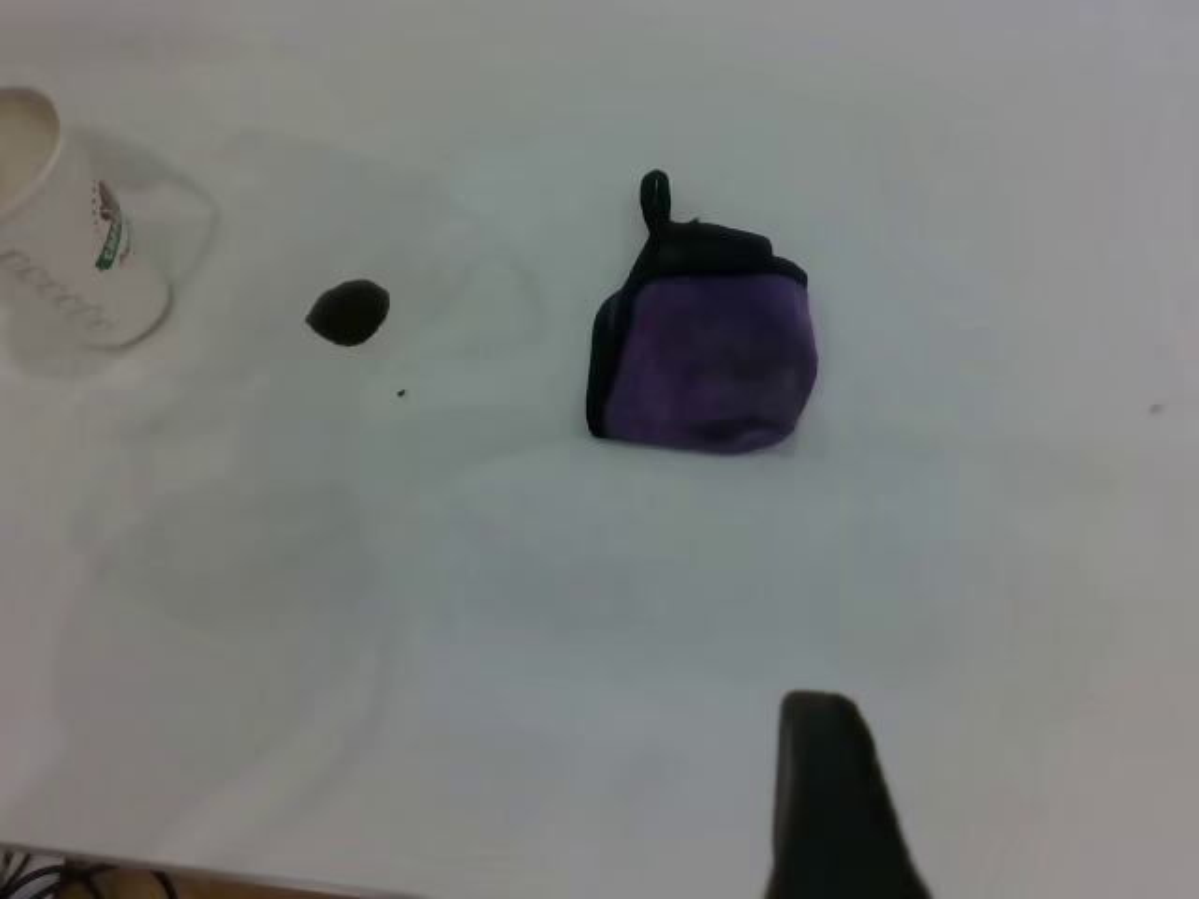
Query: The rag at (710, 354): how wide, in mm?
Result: 114 mm.
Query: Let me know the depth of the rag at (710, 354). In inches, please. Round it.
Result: 22 in.
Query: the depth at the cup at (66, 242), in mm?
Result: 559 mm.
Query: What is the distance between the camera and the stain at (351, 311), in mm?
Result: 619 mm.
